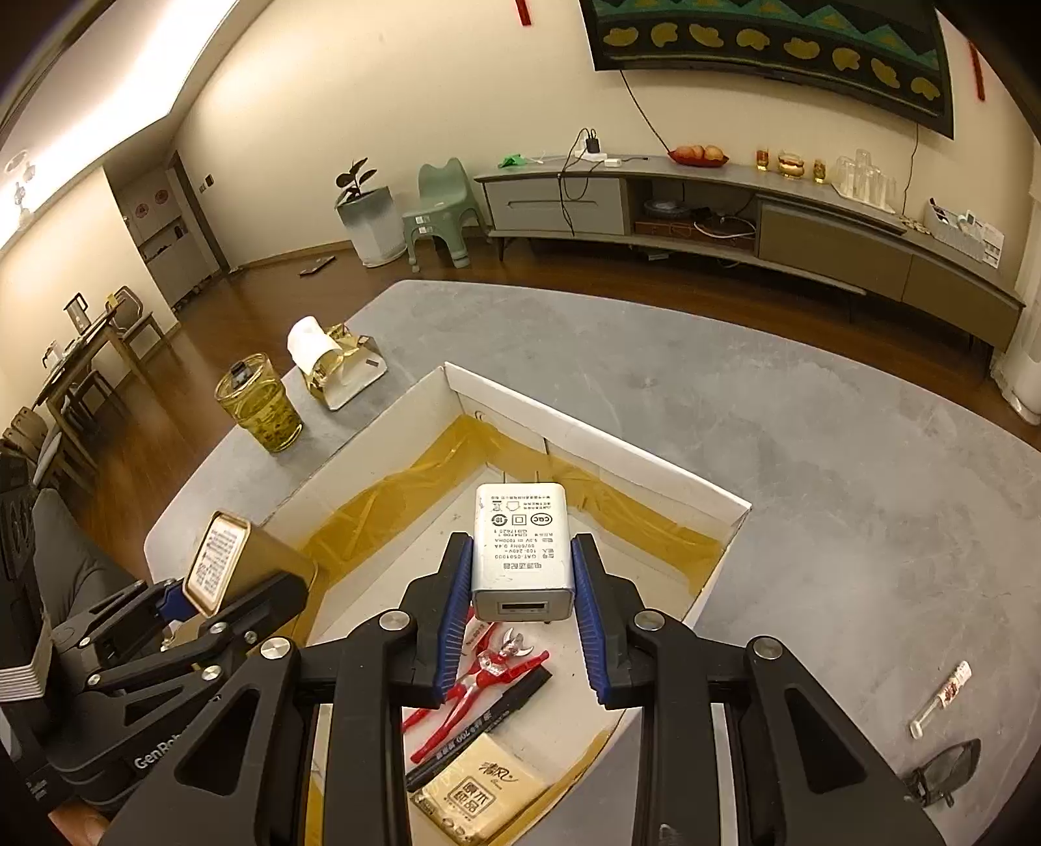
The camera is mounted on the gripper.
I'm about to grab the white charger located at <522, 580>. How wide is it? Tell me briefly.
Just about 2.8 centimeters.
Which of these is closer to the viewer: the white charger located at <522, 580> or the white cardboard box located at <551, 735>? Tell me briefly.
Should be the white charger.
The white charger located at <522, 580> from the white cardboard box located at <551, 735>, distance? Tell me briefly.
That's roughly 18.4 centimeters.
